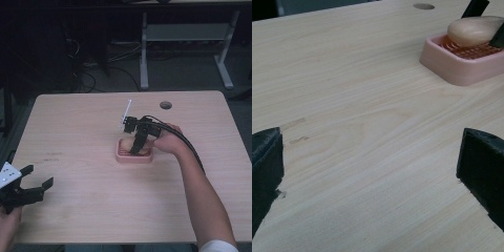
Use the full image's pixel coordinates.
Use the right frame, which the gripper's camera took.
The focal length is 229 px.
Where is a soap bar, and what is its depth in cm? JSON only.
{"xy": [475, 28], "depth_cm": 29.0}
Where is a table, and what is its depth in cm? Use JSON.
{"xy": [338, 105], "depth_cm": 26.4}
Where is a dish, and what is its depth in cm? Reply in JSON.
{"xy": [464, 65], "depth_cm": 28.0}
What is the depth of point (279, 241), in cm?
15.9
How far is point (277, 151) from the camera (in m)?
0.088
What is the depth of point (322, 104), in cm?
26.5
